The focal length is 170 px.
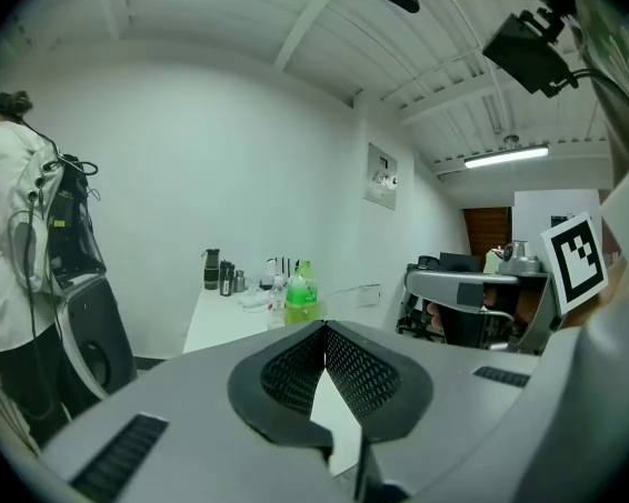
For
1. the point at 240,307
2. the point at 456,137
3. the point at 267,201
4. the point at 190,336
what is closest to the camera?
the point at 190,336

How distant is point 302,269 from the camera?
611 millimetres

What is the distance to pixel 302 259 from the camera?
140.0 centimetres

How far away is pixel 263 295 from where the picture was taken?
0.99m

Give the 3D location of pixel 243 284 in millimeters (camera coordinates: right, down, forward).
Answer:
(-456, 219, 1045)

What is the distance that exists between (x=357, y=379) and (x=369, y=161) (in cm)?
170.9

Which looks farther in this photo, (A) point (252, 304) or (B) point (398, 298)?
(B) point (398, 298)

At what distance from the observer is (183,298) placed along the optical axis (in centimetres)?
99.9

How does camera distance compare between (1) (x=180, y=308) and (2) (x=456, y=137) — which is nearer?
(1) (x=180, y=308)

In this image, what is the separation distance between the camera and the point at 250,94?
3.294 ft

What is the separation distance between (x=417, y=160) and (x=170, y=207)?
3241 millimetres

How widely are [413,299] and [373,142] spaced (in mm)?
1872

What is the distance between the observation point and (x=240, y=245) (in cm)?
115.8

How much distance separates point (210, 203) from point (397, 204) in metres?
1.77

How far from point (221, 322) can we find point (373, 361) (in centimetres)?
73.6

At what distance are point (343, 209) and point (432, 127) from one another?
6.388 feet

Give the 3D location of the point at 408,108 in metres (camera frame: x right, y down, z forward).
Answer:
(1.159, -1.782, 1.489)

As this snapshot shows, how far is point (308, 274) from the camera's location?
60.6 cm

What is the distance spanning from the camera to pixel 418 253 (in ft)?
8.01

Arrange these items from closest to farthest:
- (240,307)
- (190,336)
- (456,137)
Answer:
(190,336), (240,307), (456,137)

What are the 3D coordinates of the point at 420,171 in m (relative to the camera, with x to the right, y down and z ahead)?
(1.794, -1.344, 2.348)

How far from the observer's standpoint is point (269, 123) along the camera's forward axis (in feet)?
3.68

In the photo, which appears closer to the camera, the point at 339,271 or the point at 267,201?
the point at 267,201
